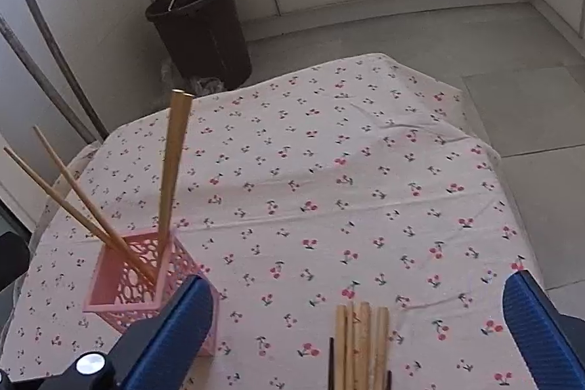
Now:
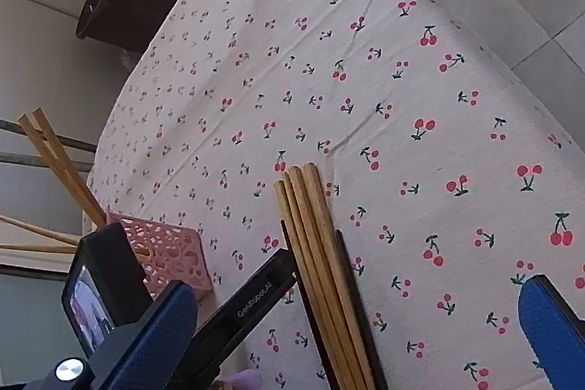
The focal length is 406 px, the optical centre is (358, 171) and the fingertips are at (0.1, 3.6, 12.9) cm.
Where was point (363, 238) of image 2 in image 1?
[410, 386]
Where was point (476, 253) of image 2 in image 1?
out of view
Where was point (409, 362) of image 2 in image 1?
out of view
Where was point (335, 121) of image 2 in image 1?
[420, 287]
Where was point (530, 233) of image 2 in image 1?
out of view
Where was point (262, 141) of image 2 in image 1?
[337, 262]
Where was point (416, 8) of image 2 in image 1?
[515, 237]
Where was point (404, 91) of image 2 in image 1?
[486, 294]
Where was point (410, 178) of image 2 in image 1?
[468, 358]
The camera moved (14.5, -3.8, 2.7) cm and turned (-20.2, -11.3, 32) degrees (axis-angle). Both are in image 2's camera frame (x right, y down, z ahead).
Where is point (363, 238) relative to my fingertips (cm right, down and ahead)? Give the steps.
Same point in image 1: (410, 386)
Lens distortion: too large to triangulate
Depth: about 26.4 cm
Right of the camera = (x - centre x) * depth / focal length = (363 - 358) * 26.4 / 406 = 0.3 cm
Down from the camera = (y - centre y) * depth / focal length = (238 - 171) * 26.4 / 406 = 4.4 cm
Offset = (right, down, depth) - fingertips = (0.3, 4.4, 26.4) - (0.1, 3.6, 12.9) = (0.2, 0.8, 13.5) cm
Would the fingertips close on that exact spot? no
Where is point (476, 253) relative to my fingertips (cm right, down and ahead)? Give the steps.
Same point in image 1: out of view, so can't triangulate
Depth: about 21.8 cm
Right of the camera: about 6.6 cm
Down from the camera: about 4.6 cm
Offset = (right, down, depth) - fingertips = (6.6, 4.6, 21.8) - (0.1, 3.6, 12.9) = (6.5, 1.0, 8.9) cm
Would the fingertips close on that exact spot? no
